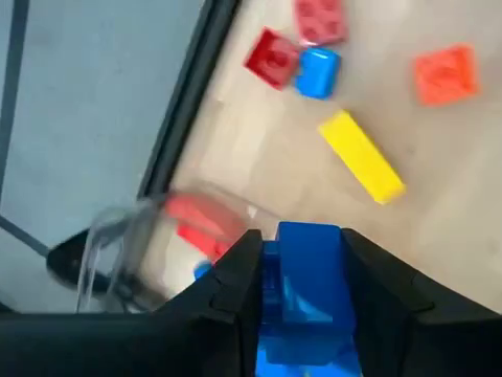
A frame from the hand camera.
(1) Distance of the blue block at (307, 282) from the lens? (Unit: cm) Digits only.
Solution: 8.7
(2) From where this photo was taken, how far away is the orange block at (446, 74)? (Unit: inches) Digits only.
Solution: 8.6
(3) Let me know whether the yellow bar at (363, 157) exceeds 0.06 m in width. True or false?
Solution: false
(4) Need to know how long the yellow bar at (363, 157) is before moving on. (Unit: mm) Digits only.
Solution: 77
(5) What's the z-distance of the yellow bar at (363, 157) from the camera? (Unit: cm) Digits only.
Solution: 25.1
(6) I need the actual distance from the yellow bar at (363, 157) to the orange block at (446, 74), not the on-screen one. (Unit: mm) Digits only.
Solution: 75
